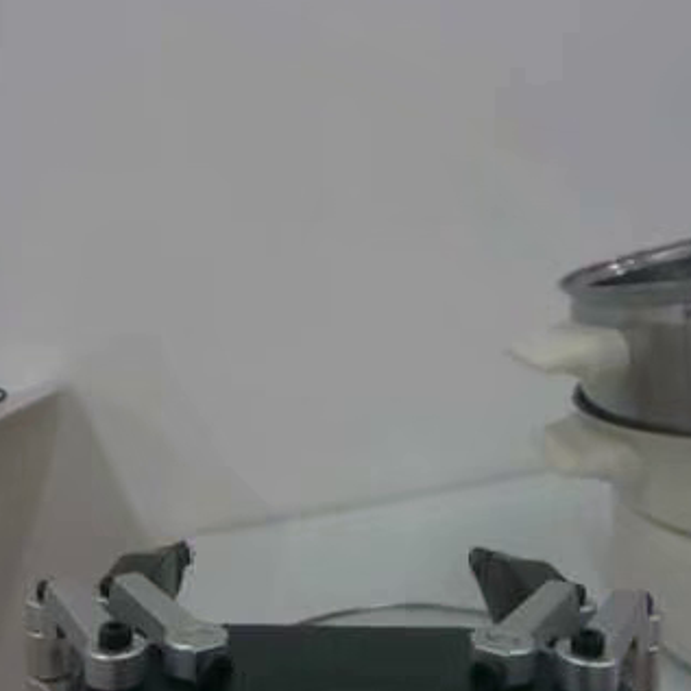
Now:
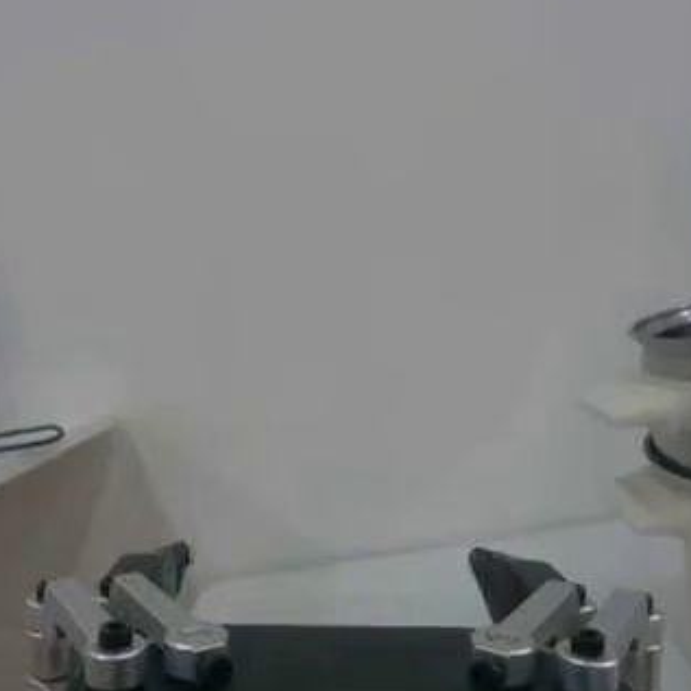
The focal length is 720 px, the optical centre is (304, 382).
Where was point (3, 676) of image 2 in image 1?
out of view
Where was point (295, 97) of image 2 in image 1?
[237, 50]
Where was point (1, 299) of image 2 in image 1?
out of view
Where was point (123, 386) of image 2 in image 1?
[69, 348]
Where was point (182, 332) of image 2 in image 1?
[127, 292]
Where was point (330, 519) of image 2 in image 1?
[280, 476]
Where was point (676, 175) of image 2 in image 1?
[615, 130]
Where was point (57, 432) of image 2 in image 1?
[1, 394]
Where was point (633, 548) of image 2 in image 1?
[572, 495]
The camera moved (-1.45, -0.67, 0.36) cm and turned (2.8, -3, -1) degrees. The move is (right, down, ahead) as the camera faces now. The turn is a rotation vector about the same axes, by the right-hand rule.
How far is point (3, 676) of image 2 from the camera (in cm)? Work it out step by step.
In image 1: out of view, so can't triangulate
Depth by eye ~ 84.9 cm
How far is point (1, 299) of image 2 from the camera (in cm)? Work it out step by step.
In image 1: out of view, so can't triangulate
Depth by eye ~ 78.7 cm
